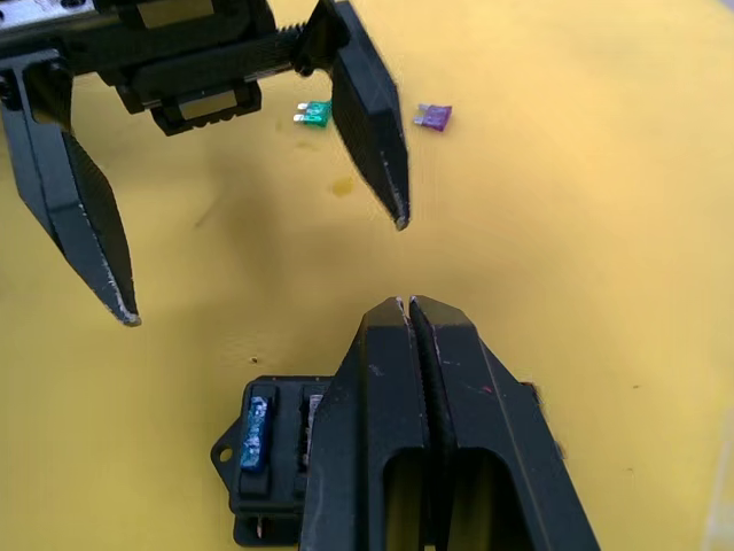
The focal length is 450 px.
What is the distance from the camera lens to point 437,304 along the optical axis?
0.302 feet

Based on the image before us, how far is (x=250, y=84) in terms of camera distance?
0.493ft

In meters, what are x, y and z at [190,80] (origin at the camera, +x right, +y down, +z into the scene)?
(-0.055, -0.059, 0.138)

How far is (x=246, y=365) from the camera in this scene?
0.158 m

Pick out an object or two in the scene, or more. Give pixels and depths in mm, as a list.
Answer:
- purple fuse (432,115): 236 mm
- green fuse (312,113): 231 mm

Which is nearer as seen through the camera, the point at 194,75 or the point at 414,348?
the point at 414,348

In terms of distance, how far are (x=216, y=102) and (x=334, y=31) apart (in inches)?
1.80

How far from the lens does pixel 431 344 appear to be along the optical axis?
75 mm

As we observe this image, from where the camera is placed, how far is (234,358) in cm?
15.9

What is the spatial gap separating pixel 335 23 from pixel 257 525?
148 mm

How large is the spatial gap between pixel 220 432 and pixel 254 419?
0.089ft

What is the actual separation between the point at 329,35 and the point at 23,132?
87 millimetres

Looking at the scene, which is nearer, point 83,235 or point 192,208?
point 83,235

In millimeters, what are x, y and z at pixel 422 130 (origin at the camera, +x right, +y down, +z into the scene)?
(29, -73, 233)

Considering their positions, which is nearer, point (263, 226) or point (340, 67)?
point (340, 67)

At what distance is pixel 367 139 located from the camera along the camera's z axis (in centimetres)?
12.8

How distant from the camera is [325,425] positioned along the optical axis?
0.208 feet

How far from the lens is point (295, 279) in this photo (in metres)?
0.179
